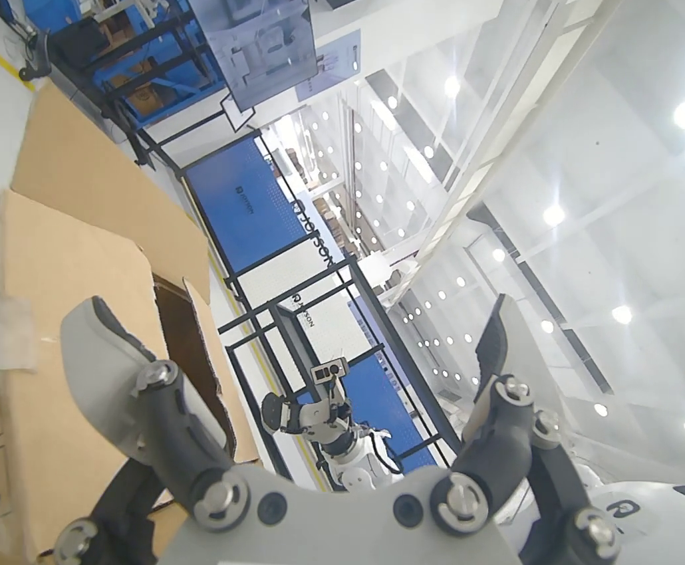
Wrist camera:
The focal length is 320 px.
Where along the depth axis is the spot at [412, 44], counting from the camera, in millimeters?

4033 millimeters.

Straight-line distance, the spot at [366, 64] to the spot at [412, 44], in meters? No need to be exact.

The distance is about 0.74 meters.

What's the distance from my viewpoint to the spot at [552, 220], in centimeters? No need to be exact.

Approximately 808 centimeters.

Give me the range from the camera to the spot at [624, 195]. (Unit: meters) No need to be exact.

About 6.67 meters from the camera.

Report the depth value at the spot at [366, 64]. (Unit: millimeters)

Roughly 3879 millimeters.

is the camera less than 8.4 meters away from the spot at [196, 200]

Yes

